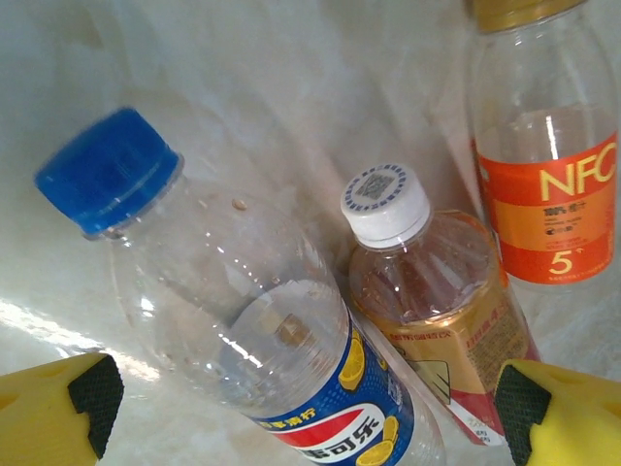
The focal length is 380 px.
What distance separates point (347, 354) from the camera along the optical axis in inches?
5.22

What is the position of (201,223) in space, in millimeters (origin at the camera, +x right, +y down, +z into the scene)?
(-35, -4, 130)

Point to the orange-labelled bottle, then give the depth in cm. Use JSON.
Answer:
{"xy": [549, 185], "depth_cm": 17.0}

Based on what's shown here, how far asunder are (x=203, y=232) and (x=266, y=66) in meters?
0.06

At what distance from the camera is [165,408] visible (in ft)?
0.55

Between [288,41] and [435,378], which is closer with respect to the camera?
[288,41]

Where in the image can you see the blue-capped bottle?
(243, 331)

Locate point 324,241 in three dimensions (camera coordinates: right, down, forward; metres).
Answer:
(0.010, 0.002, 0.178)

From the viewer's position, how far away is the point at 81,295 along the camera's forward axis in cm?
13.2

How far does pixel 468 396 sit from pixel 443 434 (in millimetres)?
170

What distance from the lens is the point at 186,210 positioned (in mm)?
131

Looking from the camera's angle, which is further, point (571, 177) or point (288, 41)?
point (571, 177)

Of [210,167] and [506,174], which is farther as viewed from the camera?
[506,174]

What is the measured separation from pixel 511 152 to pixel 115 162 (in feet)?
0.54

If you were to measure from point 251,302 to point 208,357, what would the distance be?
22 mm

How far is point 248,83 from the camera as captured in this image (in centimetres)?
13.6

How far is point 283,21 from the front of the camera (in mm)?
134

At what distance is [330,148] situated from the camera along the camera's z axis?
0.16 m

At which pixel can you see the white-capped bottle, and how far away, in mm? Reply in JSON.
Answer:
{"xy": [427, 301], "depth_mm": 147}

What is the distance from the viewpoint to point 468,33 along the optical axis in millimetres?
177
